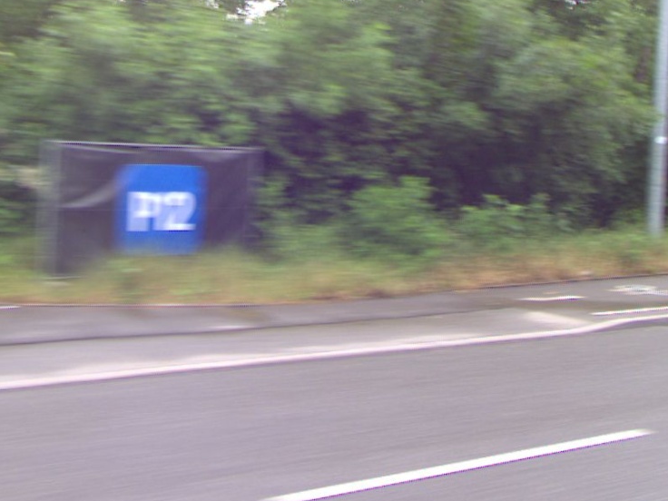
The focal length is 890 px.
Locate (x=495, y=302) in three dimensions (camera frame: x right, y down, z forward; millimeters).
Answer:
(2120, 660, 12408)

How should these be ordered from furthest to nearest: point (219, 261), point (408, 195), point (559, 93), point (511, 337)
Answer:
point (559, 93) > point (408, 195) > point (219, 261) > point (511, 337)

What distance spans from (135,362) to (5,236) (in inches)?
211

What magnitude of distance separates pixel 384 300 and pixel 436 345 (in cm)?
257

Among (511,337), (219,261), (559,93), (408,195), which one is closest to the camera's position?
(511,337)

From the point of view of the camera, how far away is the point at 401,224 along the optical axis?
46.5 ft

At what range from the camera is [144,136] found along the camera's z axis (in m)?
13.6

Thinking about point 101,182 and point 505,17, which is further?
point 505,17

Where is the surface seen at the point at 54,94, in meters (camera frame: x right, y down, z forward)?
(-4.52, -2.41, 13.92)

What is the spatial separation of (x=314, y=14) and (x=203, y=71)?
2041 mm

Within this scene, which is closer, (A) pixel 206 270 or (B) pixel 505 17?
(A) pixel 206 270

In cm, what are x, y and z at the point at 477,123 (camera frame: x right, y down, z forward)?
(253, -218, 1635)

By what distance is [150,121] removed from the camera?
43.2 feet

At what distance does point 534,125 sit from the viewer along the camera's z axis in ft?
57.8

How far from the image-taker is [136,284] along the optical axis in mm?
11448

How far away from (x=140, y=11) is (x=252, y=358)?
9838 mm

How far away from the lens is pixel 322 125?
1488 cm

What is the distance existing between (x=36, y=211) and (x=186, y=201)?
2205 millimetres

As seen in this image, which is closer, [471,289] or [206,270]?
[206,270]

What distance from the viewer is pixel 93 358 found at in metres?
7.76

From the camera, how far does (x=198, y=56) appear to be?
44.2 feet

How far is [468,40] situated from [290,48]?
4227 millimetres

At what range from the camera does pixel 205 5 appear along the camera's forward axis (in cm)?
1414
